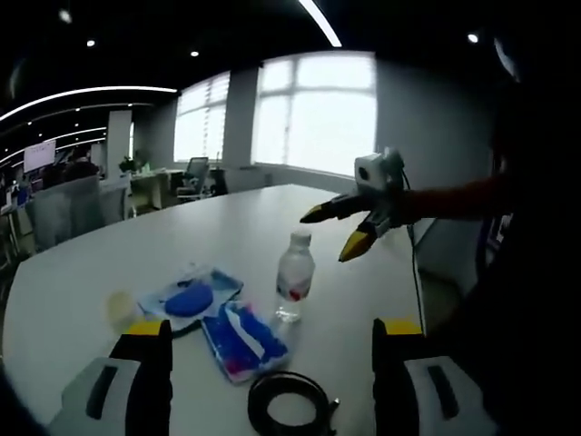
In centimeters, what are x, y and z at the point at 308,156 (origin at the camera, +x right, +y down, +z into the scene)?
(34.0, -96.9, 240.3)

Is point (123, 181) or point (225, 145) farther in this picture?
point (225, 145)

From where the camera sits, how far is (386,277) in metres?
0.480

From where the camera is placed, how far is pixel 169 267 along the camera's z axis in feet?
1.491

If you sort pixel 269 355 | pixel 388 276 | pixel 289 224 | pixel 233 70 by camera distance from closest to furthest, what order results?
pixel 269 355 → pixel 388 276 → pixel 289 224 → pixel 233 70

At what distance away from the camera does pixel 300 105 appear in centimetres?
221.2

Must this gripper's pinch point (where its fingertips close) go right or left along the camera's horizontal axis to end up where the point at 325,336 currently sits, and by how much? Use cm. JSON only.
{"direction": "right", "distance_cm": 8.0}

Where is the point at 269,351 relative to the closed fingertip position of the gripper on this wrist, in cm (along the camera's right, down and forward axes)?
(-1.7, 12.8, 12.0)

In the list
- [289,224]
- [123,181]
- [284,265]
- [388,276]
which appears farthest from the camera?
[123,181]

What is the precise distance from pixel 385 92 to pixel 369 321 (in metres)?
2.294

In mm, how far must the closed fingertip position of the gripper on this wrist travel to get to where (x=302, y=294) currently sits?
208

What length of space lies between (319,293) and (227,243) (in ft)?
1.111

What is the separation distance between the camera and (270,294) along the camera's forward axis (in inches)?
16.00

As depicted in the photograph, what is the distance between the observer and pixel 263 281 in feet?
1.475

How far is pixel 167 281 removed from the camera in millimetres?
402

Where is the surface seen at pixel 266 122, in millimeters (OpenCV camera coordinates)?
(-241, -1625, 2574)

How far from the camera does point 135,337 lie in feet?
0.204

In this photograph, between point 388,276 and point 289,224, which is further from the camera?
point 289,224

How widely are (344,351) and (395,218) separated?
0.780ft

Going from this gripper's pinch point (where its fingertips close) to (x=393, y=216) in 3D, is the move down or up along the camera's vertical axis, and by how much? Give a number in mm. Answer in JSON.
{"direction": "up", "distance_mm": 71}

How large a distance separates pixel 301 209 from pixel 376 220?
0.778 metres

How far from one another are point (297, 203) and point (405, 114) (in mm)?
1675

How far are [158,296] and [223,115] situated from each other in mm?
3548

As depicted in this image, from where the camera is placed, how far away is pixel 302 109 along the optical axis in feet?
7.269

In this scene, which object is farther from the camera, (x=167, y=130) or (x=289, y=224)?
(x=167, y=130)

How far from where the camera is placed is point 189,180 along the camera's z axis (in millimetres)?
2626

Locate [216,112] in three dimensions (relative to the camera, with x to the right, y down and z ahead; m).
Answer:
(-1.258, -2.250, 3.024)
